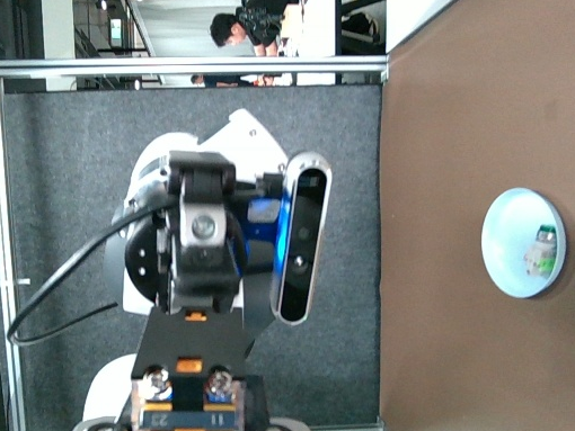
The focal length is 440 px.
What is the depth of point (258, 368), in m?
1.456
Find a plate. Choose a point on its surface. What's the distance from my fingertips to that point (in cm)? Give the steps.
Where the fingertips would meet: pixel (203, 401), depth: about 16.4 cm
Plate: pixel (523, 230), depth: about 72.4 cm
Ahead = object depth - fingertip depth = 72.4 - 16.4 = 56.0 cm
Right of the fingertips: about 50.0 cm
Down from the fingertips: about -8.1 cm
Total distance = sqrt(ahead^2 + right^2 + down^2) = sqrt(56.0^2 + 50.0^2 + (-8.1)^2) = 75.5 cm
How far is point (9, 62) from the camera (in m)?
1.235
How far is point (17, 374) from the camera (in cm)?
136.8
